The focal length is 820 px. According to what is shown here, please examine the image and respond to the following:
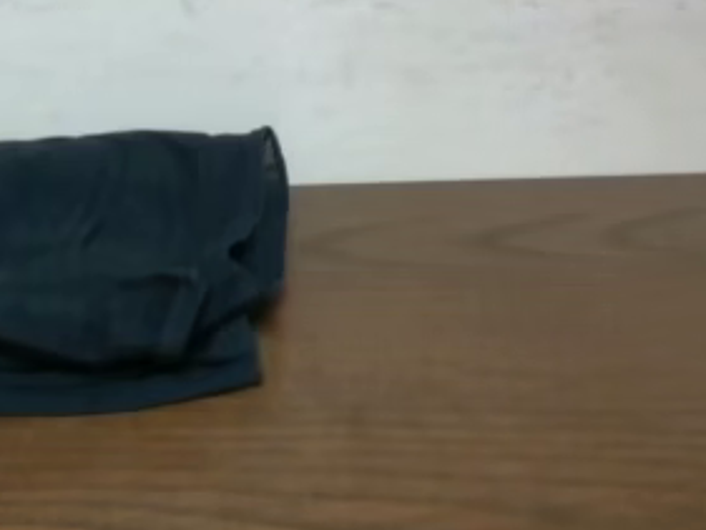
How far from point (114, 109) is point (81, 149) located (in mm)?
62

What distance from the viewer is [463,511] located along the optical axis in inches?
13.04

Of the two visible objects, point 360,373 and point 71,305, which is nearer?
point 71,305

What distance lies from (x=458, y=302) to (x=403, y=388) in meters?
0.089

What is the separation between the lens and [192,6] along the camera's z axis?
0.547 metres

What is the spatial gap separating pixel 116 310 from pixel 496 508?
18.9cm

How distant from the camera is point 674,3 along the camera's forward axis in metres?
0.589

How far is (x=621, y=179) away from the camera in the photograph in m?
0.640

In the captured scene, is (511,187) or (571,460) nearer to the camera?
(571,460)

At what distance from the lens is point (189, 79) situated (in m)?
0.567

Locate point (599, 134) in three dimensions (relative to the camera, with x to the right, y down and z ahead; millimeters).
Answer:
(183, -97, 626)

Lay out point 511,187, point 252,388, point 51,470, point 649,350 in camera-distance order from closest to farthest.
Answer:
point 51,470
point 252,388
point 649,350
point 511,187

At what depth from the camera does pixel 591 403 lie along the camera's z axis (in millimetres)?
397

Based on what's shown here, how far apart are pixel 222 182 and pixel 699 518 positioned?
0.318m

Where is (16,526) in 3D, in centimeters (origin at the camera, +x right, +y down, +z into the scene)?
(-13.4, 10.4, 31.2)

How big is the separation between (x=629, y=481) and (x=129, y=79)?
409 mm

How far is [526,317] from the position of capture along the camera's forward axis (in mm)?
464

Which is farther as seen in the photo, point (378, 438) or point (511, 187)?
point (511, 187)

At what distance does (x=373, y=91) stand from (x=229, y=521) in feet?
1.169

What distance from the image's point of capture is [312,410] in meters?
0.384

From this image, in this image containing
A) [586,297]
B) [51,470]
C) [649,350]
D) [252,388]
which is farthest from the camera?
[586,297]

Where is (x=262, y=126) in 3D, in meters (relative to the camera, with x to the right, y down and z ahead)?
(-0.060, -0.089, 0.535)

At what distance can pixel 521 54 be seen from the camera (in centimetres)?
59.2
